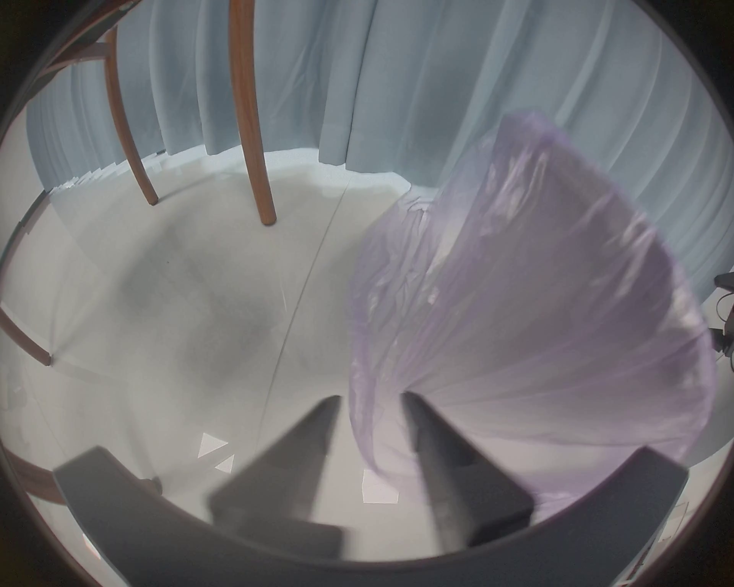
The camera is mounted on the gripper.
<question>farther from camera: the spot at (344, 375) or the spot at (358, 209)?</question>
<answer>The spot at (358, 209).</answer>
<question>farther from camera: the spot at (286, 192) or the spot at (353, 300)?</question>
<answer>The spot at (286, 192).</answer>
<question>farther from camera: the spot at (318, 121) or the spot at (242, 434)?</question>
<answer>The spot at (318, 121).</answer>
<question>What's the camera's distance to the spot at (284, 140)?</question>
<answer>384 mm.</answer>
<question>Could you work out the distance between the spot at (344, 375) and the spot at (358, 209)?</question>
<answer>303 mm.</answer>
